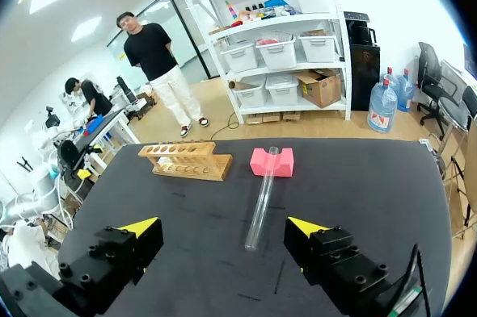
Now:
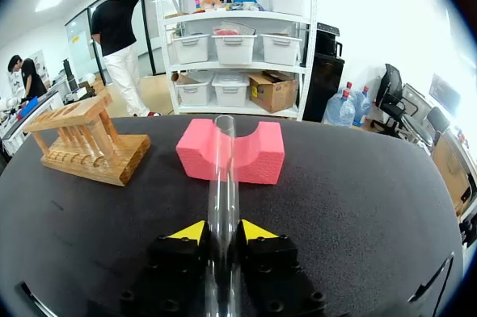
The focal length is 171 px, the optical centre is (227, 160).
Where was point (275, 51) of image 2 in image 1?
[314, 51]
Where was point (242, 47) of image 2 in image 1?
[284, 53]
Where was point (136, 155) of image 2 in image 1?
[227, 165]
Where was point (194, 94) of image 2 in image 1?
[251, 98]
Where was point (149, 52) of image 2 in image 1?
[198, 56]
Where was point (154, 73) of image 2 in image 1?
[209, 77]
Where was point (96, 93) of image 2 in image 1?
[156, 102]
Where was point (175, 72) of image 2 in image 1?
[231, 82]
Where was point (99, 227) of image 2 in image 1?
[211, 200]
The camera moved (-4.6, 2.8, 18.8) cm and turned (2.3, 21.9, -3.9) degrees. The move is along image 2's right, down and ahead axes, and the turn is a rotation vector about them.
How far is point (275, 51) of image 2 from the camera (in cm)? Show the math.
Same point in image 1: (314, 51)
Lens distortion: too large to triangulate
Depth ≈ 101.1 cm
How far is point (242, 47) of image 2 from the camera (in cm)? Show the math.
Same point in image 1: (284, 53)
Lens distortion: too large to triangulate
Depth ≈ 97.0 cm
